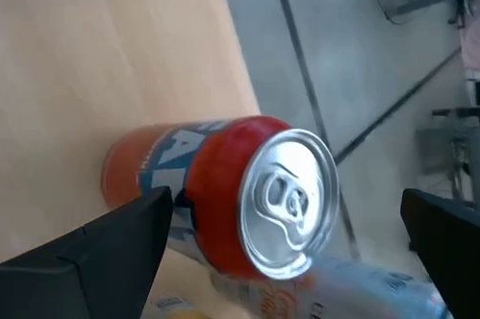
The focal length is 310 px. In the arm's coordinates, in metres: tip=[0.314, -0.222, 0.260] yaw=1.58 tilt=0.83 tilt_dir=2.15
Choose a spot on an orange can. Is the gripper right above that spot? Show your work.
Orange can: at (231, 199)
Going straight down, the gripper lands at: (289, 198)
Error right in the image ≈ -0.023 m
Error up in the image ≈ 0.001 m
Image right, in the arm's axes = (cos(yaw), sin(yaw)) = (cos(1.58), sin(1.58)) = (-0.009, 1.000)
Image up, in the arm's axes = (-sin(yaw), cos(yaw)) = (-1.000, -0.009)
Move = error right × image right + error up × image up = -0.023 × (-0.009, 1.000) + 0.001 × (-1.000, -0.009) = (-0.001, -0.023) m
Goal = tip + move = (0.314, -0.222) + (-0.001, -0.023) = (0.313, -0.245) m
Distance to move = √((-0.001)² + (-0.023)²) = 0.023 m
Lined up (within 0.02 m)? 0.023 ≥ 0.02, so no
